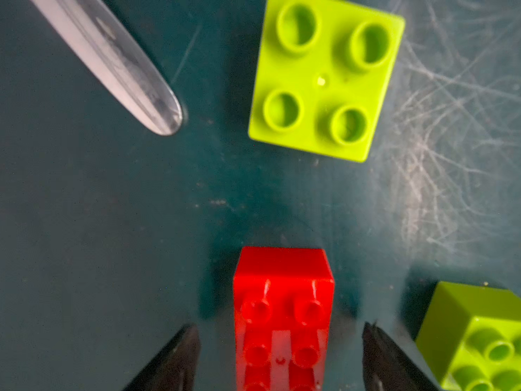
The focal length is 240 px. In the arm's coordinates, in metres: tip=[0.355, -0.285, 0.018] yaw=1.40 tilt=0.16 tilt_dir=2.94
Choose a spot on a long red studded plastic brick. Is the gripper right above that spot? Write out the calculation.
Long red studded plastic brick: at (282, 340)
Spot straight below the gripper: (283, 338)
Offset right in the picture: about 0.000 m
Offset up in the picture: about 0.013 m
Picture right, in the arm's axes = (cos(yaw), sin(yaw)) = (cos(1.40), sin(1.40)) = (0.170, 0.985)
Picture up, in the arm's axes = (-sin(yaw), cos(yaw)) = (-0.985, 0.170)
Move = offset right * picture right + offset up * picture up = 0.000 * (0.170, 0.985) + 0.013 * (-0.985, 0.170) = (-0.013, 0.002) m
Goal = tip + move = (0.355, -0.285) + (-0.013, 0.002) = (0.342, -0.283) m
Length of the move = sqrt((-0.013)^2 + 0.002^2) = 0.013 m
Lined up (within 0.02 m)? 0.013 < 0.02, so yes
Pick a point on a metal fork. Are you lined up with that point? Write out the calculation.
Metal fork: at (110, 62)
Spot straight below the gripper: (283, 338)
Offset right in the picture: about -0.051 m
Offset up in the picture: about 0.094 m
Picture right, in the arm's axes = (cos(yaw), sin(yaw)) = (cos(1.40), sin(1.40)) = (0.170, 0.985)
Picture up, in the arm's axes = (-sin(yaw), cos(yaw)) = (-0.985, 0.170)
Move = offset right * picture right + offset up * picture up = -0.051 * (0.170, 0.985) + 0.094 * (-0.985, 0.170) = (-0.101, -0.034) m
Goal = tip + move = (0.355, -0.285) + (-0.101, -0.034) = (0.254, -0.319) m
Length of the move = sqrt((-0.101)^2 + (-0.034)^2) = 0.107 m
Lined up (within 0.02 m)? 0.107 >= 0.02, so no
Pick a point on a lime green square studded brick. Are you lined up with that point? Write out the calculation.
Lime green square studded brick: at (326, 78)
Spot straight below the gripper: (283, 338)
Offset right in the picture: about 0.011 m
Offset up in the picture: about 0.087 m
Picture right, in the arm's axes = (cos(yaw), sin(yaw)) = (cos(1.40), sin(1.40)) = (0.170, 0.985)
Picture up, in the arm's axes = (-sin(yaw), cos(yaw)) = (-0.985, 0.170)
Move = offset right * picture right + offset up * picture up = 0.011 * (0.170, 0.985) + 0.087 * (-0.985, 0.170) = (-0.084, 0.026) m
Goal = tip + move = (0.355, -0.285) + (-0.084, 0.026) = (0.271, -0.259) m
Length of the move = sqrt((-0.084)^2 + 0.026^2) = 0.088 m
Lined up (within 0.02 m)? 0.088 >= 0.02, so no
